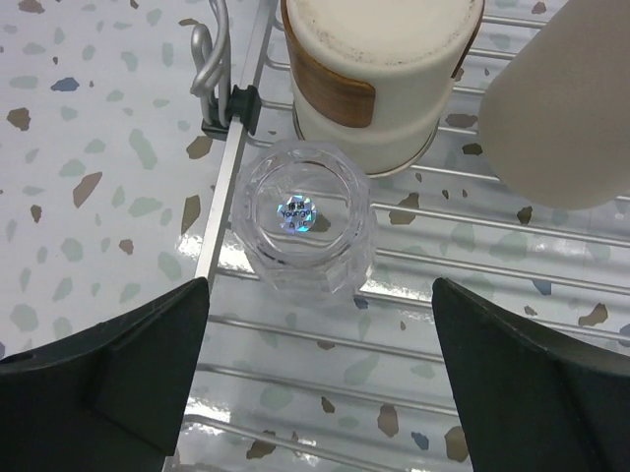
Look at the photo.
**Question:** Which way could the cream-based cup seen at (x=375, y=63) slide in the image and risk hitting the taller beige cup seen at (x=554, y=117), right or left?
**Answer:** Right

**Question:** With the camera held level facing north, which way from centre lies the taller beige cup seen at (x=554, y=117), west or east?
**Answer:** East

